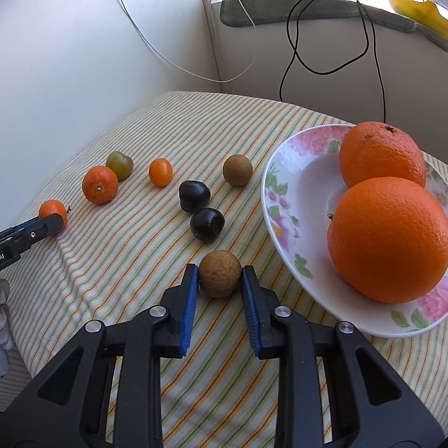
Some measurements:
Imagine walking toward the camera from a point far beyond both objects along its line of sight. Which would you reach second, the large orange @ [388, 234] or the dark fruit @ [193, 192]?
Answer: the large orange
If someone said the dark fruit @ [193, 192] is nearer the camera than the large orange @ [388, 234], would they be right or wrong?
Answer: wrong
With pixel columns counted from the left edge, is the centre column minus the large orange @ [388, 234]'s column negative or positive?
Answer: negative
